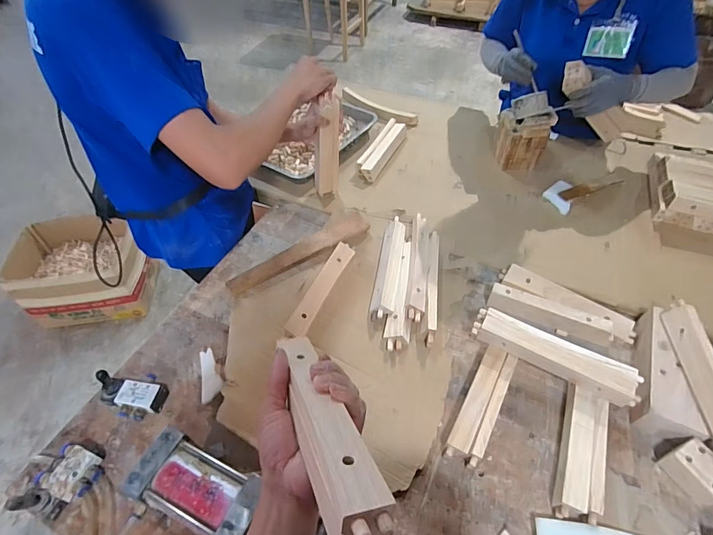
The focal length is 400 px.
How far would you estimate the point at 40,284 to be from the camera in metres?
1.568

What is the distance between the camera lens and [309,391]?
0.385 metres

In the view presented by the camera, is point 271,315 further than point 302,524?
Yes

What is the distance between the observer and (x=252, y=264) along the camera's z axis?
35.35 inches

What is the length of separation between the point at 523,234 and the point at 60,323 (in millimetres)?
1815

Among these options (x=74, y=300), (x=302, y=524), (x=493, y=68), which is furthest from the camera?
(x=74, y=300)

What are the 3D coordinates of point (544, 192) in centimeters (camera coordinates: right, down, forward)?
(51.0, -20.5, 107.9)

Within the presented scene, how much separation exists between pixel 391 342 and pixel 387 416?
0.134m

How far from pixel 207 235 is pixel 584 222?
91.7cm

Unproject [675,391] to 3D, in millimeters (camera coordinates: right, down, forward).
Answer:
(532, 206, 662)

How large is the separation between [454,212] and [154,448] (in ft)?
2.649

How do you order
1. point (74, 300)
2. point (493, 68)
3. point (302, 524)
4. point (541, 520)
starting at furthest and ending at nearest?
1. point (74, 300)
2. point (493, 68)
3. point (541, 520)
4. point (302, 524)

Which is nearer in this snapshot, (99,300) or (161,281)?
(99,300)

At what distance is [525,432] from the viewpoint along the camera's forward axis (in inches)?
26.26

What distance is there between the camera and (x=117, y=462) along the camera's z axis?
63.5cm

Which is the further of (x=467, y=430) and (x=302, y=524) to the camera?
(x=467, y=430)

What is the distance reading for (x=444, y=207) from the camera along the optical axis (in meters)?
1.027

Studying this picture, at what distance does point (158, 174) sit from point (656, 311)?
98.4 cm

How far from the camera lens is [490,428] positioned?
63.5 centimetres

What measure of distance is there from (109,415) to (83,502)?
134 millimetres

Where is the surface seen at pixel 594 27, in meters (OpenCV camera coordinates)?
(0.634, -0.639, 1.059)

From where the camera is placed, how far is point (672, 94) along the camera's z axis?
1.065m

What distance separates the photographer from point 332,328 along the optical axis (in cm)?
78.3
